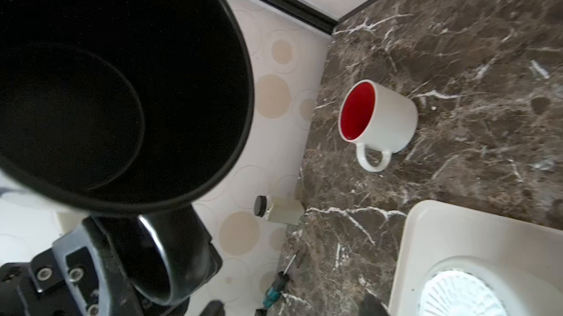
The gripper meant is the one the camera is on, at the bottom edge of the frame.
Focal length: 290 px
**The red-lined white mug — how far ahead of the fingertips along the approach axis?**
28.7 cm

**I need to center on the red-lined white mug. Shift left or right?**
Right

